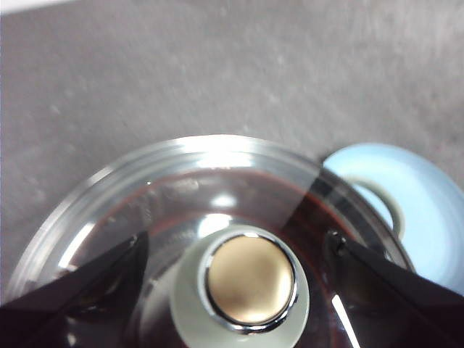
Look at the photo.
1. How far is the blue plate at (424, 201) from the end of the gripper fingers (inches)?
The distance from the fingertips to the blue plate at (424, 201) is 14.8 inches.
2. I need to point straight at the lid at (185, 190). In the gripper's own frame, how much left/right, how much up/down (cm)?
To center the lid at (185, 190) on the tool axis, the gripper moves 4.3 centimetres left and 3.8 centimetres down.
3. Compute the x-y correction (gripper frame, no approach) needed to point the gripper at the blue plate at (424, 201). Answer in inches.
Aligning the claw with the blue plate at (424, 201) in the gripper's own frame takes 9.4 inches right and 4.3 inches down.
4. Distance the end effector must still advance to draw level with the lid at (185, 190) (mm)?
The approach depth from the fingertips to the lid at (185, 190) is about 140 millimetres.
